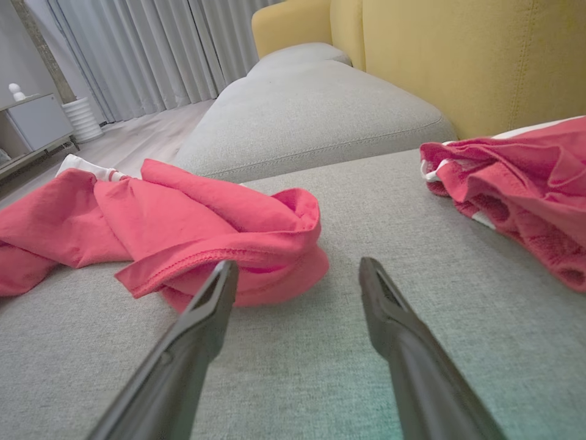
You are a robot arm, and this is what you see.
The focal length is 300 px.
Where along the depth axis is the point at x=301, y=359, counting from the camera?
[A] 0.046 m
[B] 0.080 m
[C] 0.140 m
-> [C] 0.140 m
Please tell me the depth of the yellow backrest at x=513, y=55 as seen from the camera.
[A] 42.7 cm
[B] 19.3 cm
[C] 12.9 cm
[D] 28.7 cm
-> [A] 42.7 cm
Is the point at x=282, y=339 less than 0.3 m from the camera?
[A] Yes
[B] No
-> [A] Yes
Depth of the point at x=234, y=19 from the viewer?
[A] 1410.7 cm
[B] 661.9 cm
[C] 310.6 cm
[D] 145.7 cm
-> [C] 310.6 cm
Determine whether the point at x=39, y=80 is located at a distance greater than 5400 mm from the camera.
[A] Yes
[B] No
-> [B] No
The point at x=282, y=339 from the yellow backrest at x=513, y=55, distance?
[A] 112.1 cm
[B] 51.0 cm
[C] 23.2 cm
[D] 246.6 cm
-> [B] 51.0 cm
